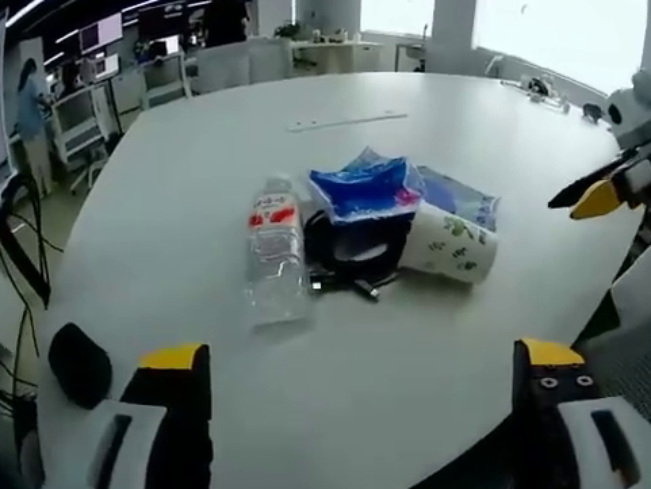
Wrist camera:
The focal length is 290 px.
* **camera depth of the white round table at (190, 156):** 49.0 centimetres.
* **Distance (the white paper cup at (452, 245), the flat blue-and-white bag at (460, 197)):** 15.8 centimetres.
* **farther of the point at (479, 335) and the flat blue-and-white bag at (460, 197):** The flat blue-and-white bag at (460, 197).
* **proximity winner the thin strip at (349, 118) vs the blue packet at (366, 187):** The blue packet.
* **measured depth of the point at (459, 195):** 35.1 centimetres.
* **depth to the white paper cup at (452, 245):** 22.5 centimetres.
